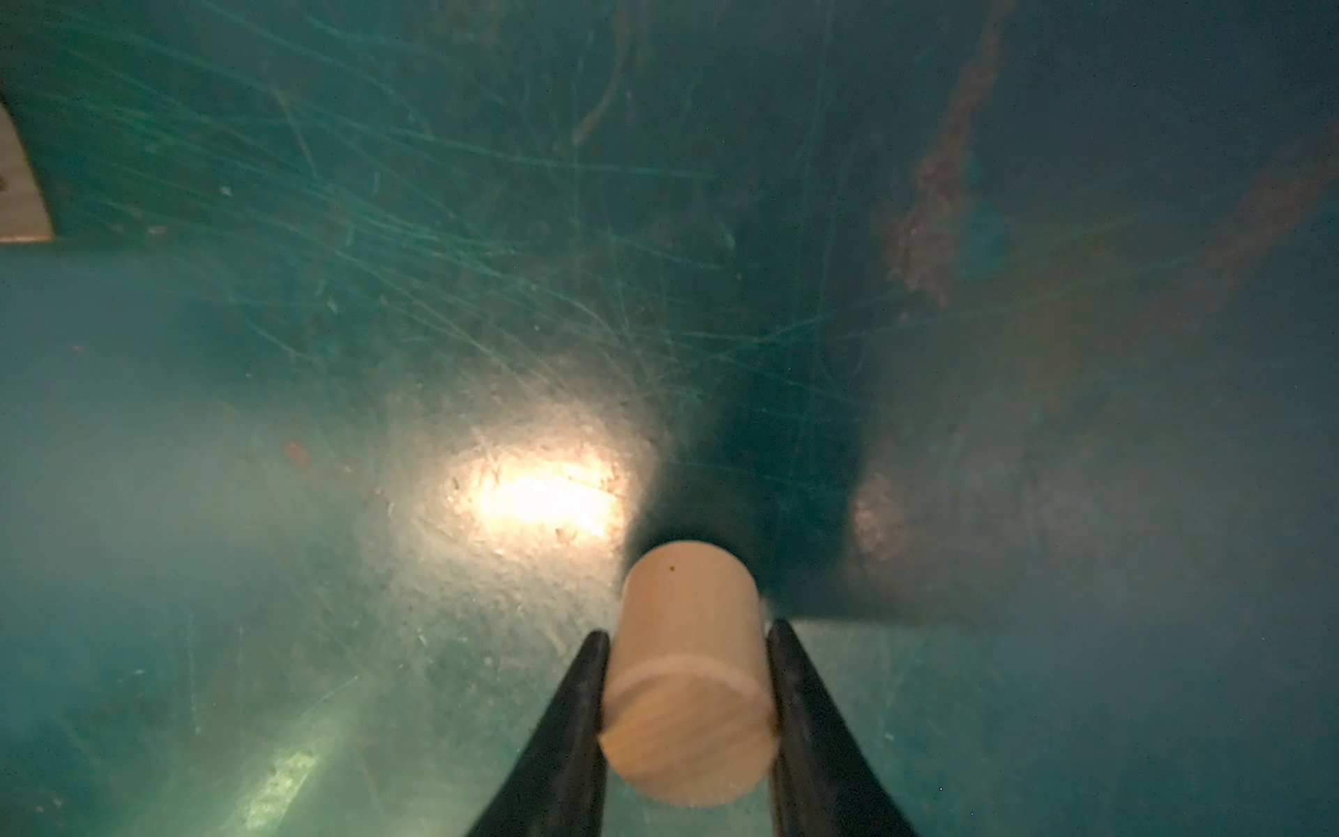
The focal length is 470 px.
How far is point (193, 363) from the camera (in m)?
0.103
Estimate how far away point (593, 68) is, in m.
0.076
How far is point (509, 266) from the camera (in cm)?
8.7
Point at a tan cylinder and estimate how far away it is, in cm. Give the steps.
Position in the image: (690, 707)
Edge pixels: (608, 667), (769, 679)
Size in the image = √((769 − 608)² + (679 − 667)²) = 161 px
Actual size ≈ 2.6 cm
Depth = focal length × actual size ÷ size in the image = 470 × 2.6 ÷ 161 = 7.6 cm
